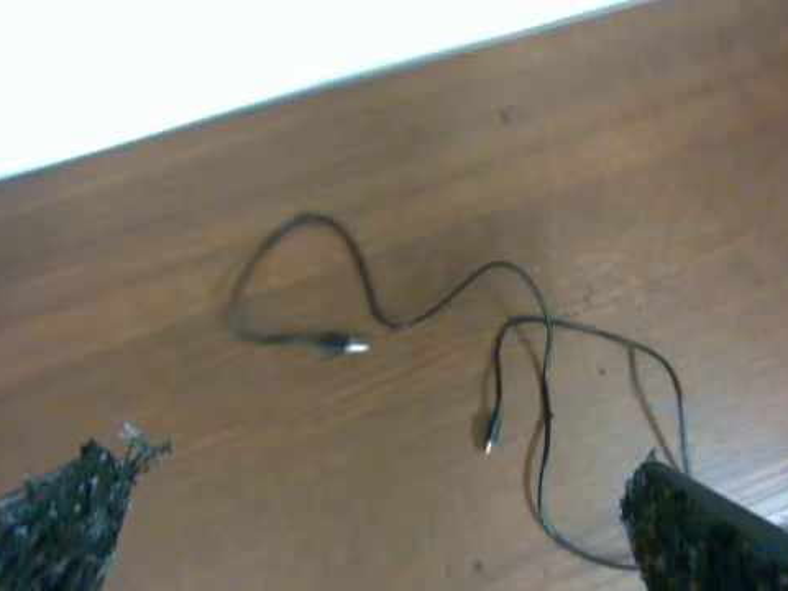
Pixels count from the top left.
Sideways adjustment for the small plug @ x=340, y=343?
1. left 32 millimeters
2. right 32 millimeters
1
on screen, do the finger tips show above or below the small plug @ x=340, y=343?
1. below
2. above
1
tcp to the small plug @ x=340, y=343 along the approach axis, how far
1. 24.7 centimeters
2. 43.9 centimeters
1
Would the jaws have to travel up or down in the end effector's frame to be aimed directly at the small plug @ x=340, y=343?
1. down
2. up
1
